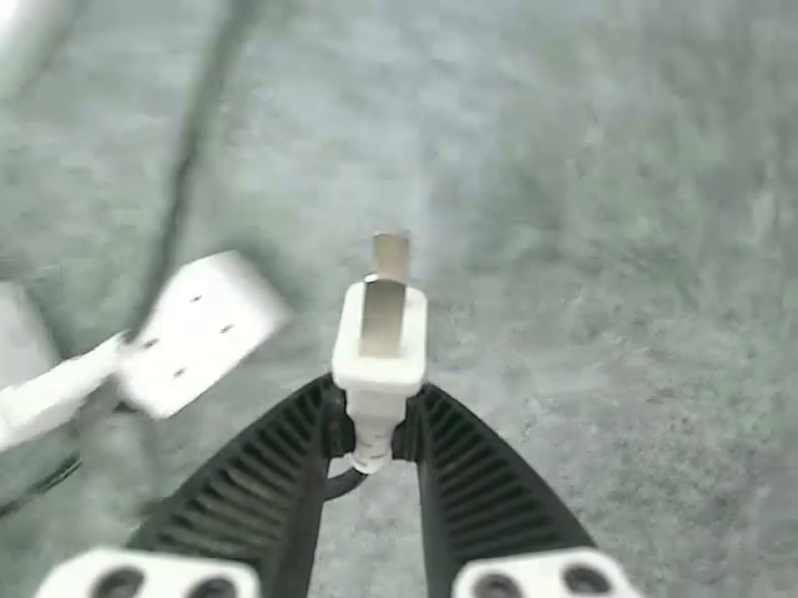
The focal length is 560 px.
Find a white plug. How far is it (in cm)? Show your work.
Pixel: (380, 343)
Edges: (336, 346), (425, 363)
Size in pixels = sqrt((425 - 336)^2 + (363 - 346)^2) = 91 px
Physical size: about 1.7 cm
Distance = focal length * physical size / size in pixels = 560 * 1.7 / 91 = 10.5 cm
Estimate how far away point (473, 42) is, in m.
0.16
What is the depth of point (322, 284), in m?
0.18
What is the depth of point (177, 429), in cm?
19.6
